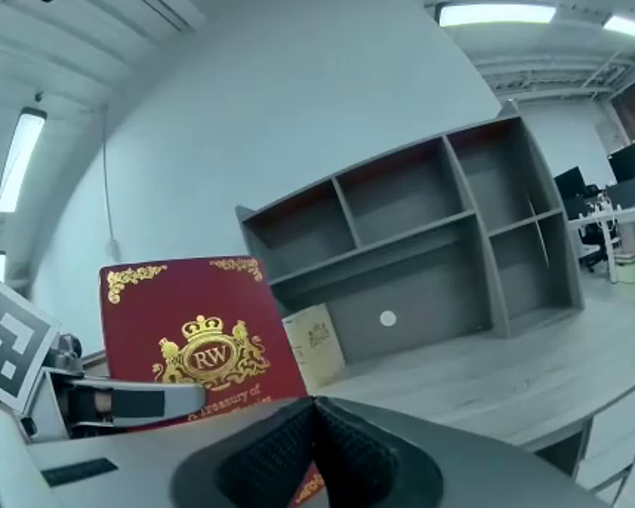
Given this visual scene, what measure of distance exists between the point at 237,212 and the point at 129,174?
99.1 centimetres

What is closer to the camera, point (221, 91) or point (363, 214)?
point (363, 214)

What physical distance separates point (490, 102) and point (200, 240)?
1189 mm

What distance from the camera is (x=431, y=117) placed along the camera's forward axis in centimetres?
63.5

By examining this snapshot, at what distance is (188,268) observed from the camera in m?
0.20

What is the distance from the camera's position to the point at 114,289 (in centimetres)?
15.6

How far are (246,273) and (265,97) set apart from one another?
87.9 cm

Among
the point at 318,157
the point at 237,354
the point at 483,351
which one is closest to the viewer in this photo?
the point at 237,354

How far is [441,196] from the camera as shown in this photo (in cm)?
61.6

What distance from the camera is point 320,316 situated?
666 mm

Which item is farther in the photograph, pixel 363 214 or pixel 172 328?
pixel 363 214

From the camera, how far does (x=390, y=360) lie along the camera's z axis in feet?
1.93

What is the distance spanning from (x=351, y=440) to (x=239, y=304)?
180mm

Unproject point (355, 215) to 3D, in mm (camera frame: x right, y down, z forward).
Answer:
(120, -122, 696)

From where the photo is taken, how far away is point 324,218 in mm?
722

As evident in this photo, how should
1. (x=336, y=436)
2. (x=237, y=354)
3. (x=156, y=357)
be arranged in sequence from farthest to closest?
(x=237, y=354) → (x=156, y=357) → (x=336, y=436)

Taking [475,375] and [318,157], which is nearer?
[475,375]

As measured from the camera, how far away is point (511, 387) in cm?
27.0

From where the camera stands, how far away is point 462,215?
0.48 metres

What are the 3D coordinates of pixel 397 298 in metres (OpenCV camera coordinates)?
(0.243, 0.132, 0.645)

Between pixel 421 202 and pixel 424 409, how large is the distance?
1.809 feet

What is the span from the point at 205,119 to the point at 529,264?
53.67 inches

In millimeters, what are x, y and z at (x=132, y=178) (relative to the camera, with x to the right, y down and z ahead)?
(-1038, -454, 1051)
